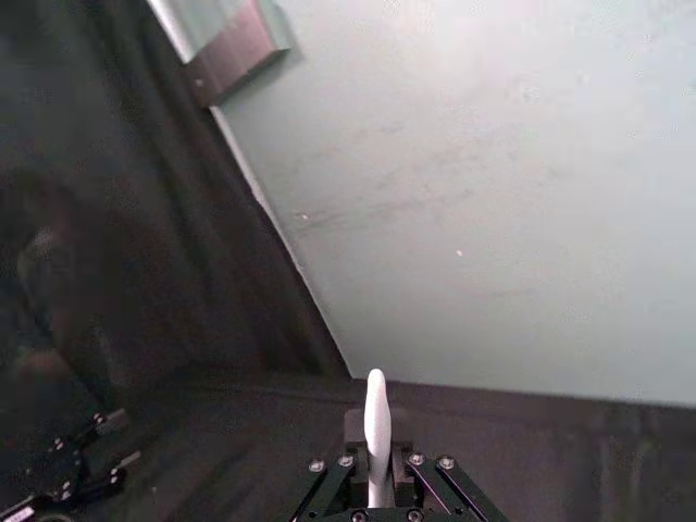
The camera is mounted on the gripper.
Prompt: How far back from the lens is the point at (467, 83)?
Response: approx. 62.4 centimeters

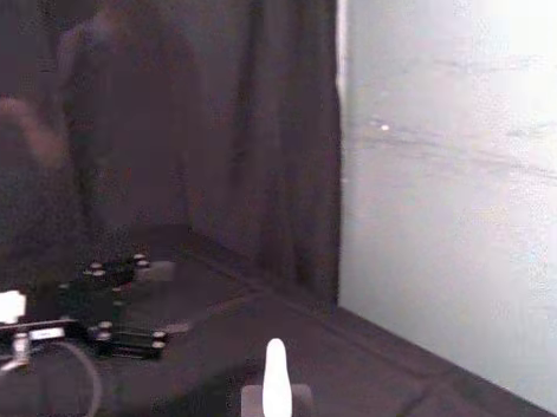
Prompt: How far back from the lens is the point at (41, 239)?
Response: approx. 79.5 centimeters

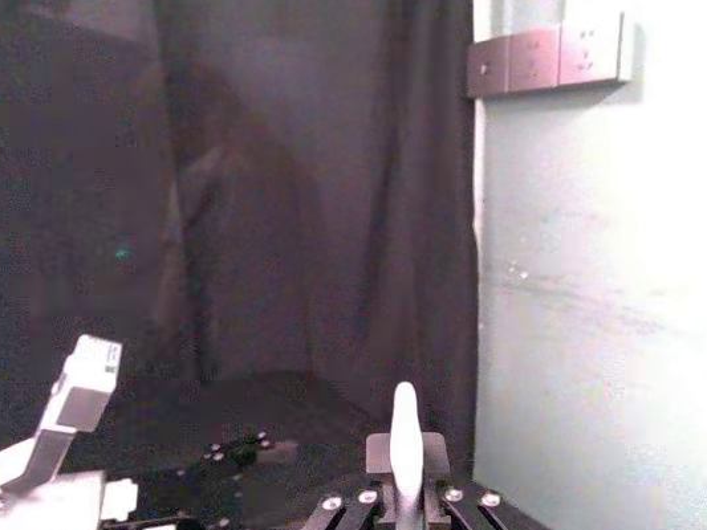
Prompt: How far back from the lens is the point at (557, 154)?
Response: approx. 80.2 centimeters

